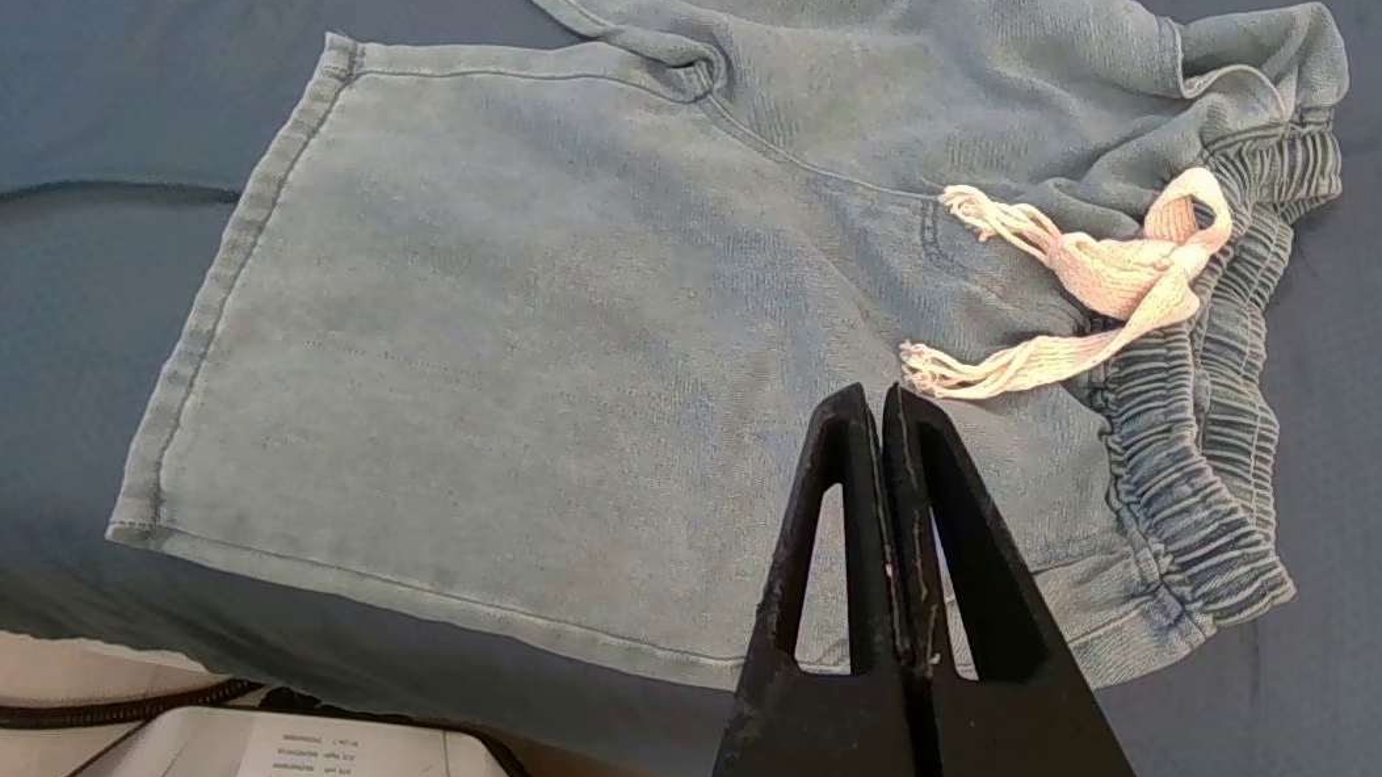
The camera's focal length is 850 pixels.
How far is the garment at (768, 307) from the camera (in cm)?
35.7
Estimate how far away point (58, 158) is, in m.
0.392
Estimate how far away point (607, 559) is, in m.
0.326
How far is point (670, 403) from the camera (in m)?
0.339
